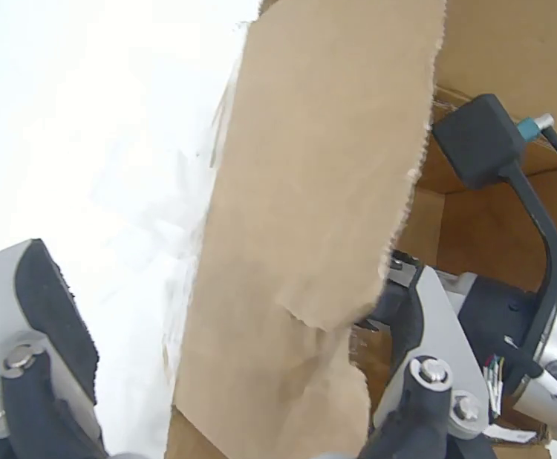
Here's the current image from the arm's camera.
### Find the depth of the spot at pixel [466, 291]. Measure in centimetres.
20.9 centimetres

### Depth-wise, the spot at pixel [11, 402] or the spot at pixel [145, 183]: which comes first?
The spot at pixel [11, 402]

### Please determine whether the spot at pixel [4, 171] is closer to the camera than the spot at pixel [155, 61]. (Y/N)
Y

### What's the depth to the spot at pixel [238, 20] in centimetres?
38.7 centimetres

### What's the distance from my viewpoint to the spot at pixel [539, 10] in centimetres?
22.5 centimetres

